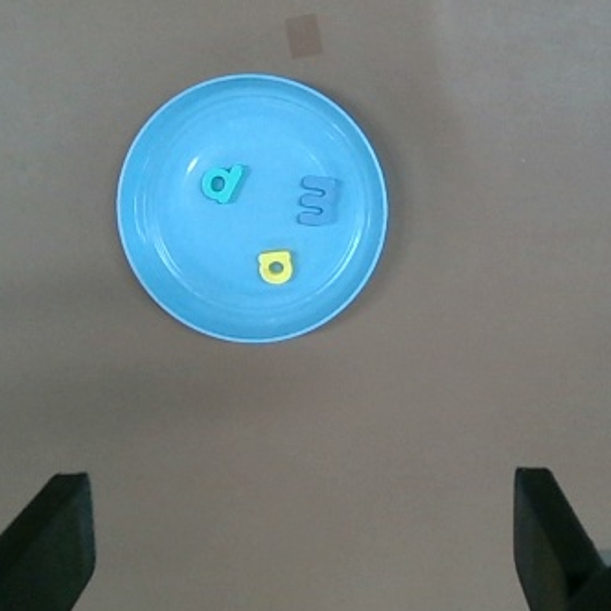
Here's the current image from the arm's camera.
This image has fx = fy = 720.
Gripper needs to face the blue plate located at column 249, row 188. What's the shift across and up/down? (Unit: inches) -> Left: 2.7 inches, then up: 1.9 inches
